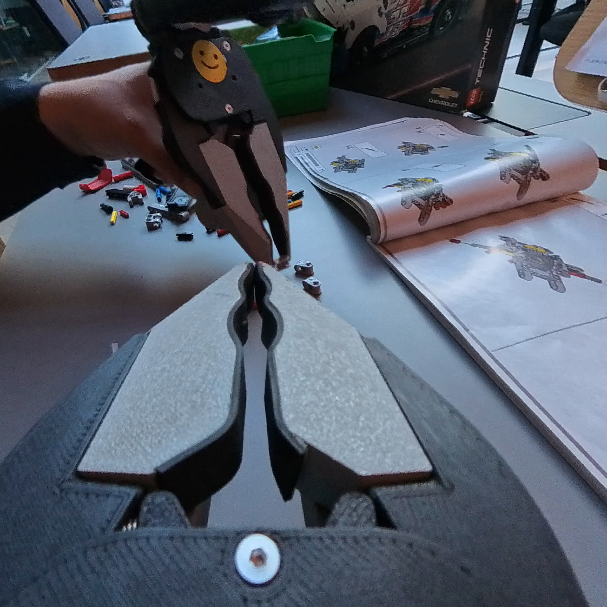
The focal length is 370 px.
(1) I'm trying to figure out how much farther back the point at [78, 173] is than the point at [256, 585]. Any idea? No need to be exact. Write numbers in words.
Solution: Twenty-three centimetres.
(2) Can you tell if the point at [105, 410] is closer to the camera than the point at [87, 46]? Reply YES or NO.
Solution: YES.
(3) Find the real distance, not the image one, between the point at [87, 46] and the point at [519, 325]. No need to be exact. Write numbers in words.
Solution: One hundred twelve centimetres.
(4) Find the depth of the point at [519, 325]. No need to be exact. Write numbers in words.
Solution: Twenty-five centimetres.
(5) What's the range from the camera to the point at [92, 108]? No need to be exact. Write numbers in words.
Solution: Twenty-four centimetres.
